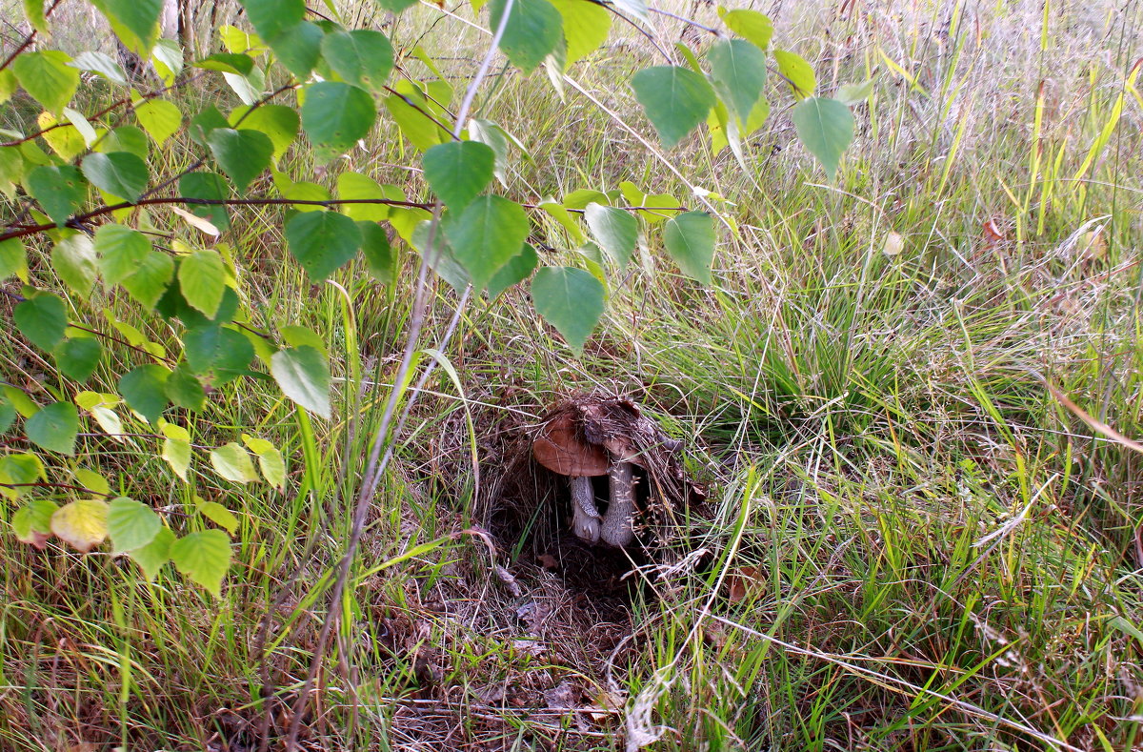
What is the distance between the camera and the brown mushroom cap near (568, 451)?
A. 2821 millimetres
B. 582 millimetres
C. 1667 millimetres
D. 985 millimetres
D.
Relative to the green leaf near (487, 235), how far back does point (609, 604) sit?
A. 936 millimetres
B. 508 millimetres
C. 1724 millimetres
B.
Please estimate how far the green leaf near (487, 235) lies from the brown mushroom cap near (568, 451).
A. 1178 millimetres
B. 2573 millimetres
C. 539 millimetres
C.
What's the camera's distance to the mushroom stem near (619, 506)?
A. 546 millimetres
B. 1866 millimetres
C. 3449 millimetres
D. 1009 millimetres
D.
Compute the depth of point (580, 411) in camera coordinates.
A. 1393 millimetres
B. 994 millimetres
B.
Which is further off, point (507, 623) or point (520, 380)?
A. point (507, 623)
B. point (520, 380)
B.
Not the pixel distance, the real one: how far is point (580, 411) from the mushroom stem near (619, 506)?
A. 121 millimetres
B. 32 millimetres
C. 78 millimetres
D. 50 millimetres
A.
